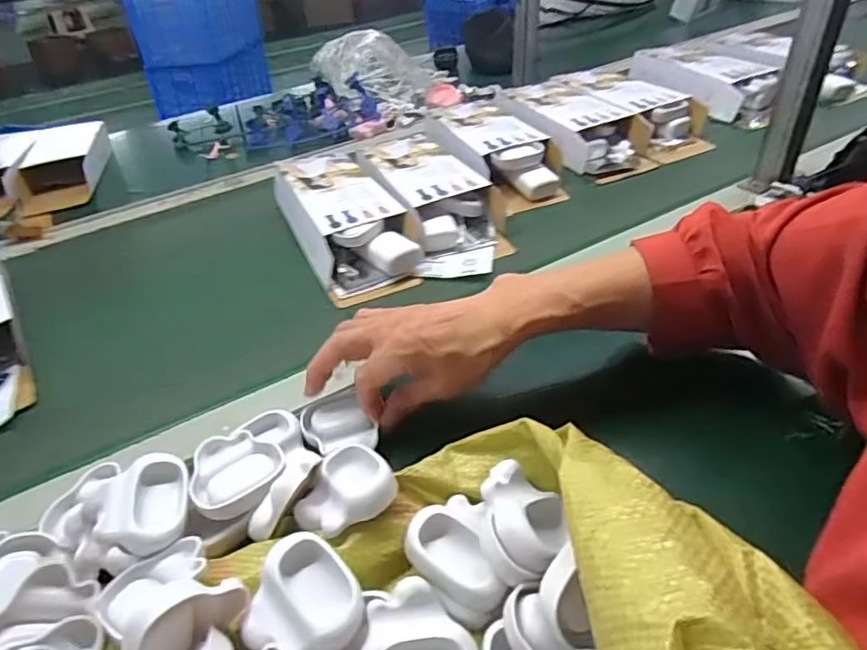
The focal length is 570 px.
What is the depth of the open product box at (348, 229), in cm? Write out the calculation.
Edge pixels: (313, 154), (387, 294)
True size ≈ 18.3 cm
Size in the image = sqrt((387 - 313)^2 + (294 - 154)^2) = 158 px
Distance from the camera = focal length * true size / size in the image = 570 * 18.3 / 158 = 66.0 cm
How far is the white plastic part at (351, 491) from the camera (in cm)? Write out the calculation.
Edge pixels: (372, 449), (322, 537)
True size ≈ 6.4 cm
Size in the image = sqrt((372 - 322)^2 + (537 - 449)^2) = 101 px
Distance from the camera = focal length * true size / size in the image = 570 * 6.4 / 101 = 36.1 cm
